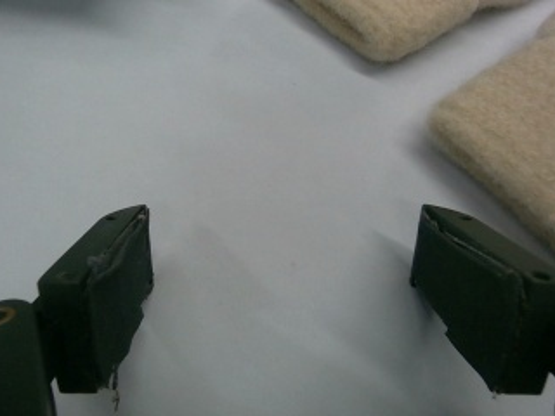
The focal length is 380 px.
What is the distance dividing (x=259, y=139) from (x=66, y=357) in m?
0.090

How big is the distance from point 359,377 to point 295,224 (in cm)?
4.5

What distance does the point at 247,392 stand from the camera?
0.092 m

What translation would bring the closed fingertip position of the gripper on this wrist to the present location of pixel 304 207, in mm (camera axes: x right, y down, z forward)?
(7, -7, 6)

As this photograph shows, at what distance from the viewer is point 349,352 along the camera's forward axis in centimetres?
9.8

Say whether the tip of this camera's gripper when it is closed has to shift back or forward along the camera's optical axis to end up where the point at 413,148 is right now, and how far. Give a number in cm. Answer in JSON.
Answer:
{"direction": "forward", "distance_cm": 2.0}

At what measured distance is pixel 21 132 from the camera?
0.417 feet

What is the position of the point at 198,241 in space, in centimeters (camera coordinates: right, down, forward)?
(-2.4, 1.0, 11.1)

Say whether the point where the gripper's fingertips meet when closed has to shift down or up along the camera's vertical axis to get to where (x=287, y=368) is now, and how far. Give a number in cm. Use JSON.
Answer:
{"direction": "down", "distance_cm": 3.4}

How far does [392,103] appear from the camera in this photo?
14.2cm

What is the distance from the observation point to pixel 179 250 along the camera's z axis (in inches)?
4.28

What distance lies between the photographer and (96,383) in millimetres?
62

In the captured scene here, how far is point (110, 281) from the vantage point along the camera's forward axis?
2.62 inches

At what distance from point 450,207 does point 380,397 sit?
6.1 cm

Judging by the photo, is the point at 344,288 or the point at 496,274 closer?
the point at 496,274

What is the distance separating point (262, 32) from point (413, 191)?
0.303 ft

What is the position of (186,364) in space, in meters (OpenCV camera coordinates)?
(-0.023, 0.040, 0.094)

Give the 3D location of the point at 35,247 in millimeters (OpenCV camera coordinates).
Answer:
(-72, 12, 106)

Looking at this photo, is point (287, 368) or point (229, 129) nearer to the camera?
point (287, 368)

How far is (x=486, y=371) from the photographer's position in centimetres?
7.0

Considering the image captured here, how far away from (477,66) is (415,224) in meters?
0.081

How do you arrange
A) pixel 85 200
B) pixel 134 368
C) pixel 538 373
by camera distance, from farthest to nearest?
pixel 85 200, pixel 134 368, pixel 538 373

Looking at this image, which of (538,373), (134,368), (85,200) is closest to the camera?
(538,373)

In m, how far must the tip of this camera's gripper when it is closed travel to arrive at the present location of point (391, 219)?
0.034

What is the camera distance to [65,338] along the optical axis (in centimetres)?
6.0

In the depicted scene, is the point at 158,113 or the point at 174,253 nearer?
the point at 174,253

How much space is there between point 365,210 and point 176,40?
0.105 metres
